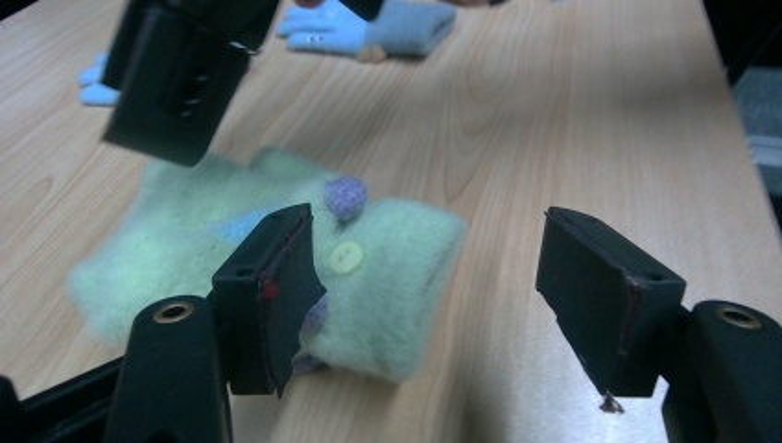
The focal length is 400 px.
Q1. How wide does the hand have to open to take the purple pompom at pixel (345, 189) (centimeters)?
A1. 1.2 cm

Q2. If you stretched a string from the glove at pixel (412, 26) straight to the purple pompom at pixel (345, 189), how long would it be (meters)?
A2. 0.181 m

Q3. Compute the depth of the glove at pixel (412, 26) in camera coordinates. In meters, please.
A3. 0.252 m

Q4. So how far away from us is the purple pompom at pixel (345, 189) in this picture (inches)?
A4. 4.5 in

